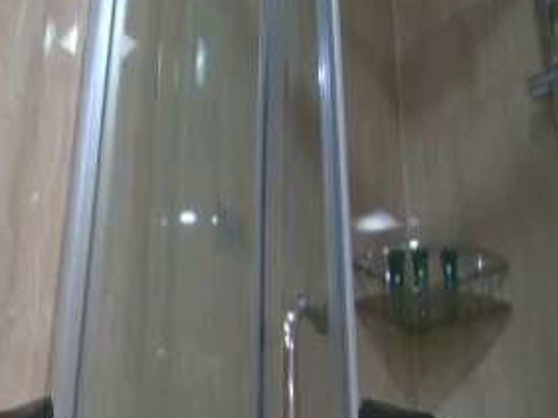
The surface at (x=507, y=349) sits 133.9 cm from the camera.
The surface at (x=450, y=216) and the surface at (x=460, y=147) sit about 12.1 cm from each other.
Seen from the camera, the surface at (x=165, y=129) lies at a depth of 83.9 cm.
